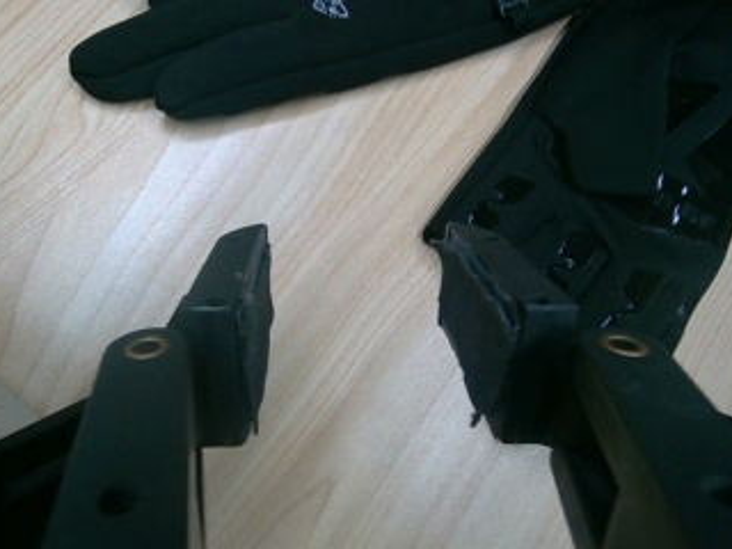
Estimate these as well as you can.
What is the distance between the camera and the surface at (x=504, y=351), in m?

0.081 m

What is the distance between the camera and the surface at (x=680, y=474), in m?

0.055 m

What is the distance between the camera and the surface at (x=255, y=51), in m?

0.187 m

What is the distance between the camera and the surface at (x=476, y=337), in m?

0.092 m

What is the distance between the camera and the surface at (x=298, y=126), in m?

0.197 m

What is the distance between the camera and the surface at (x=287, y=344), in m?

0.171 m

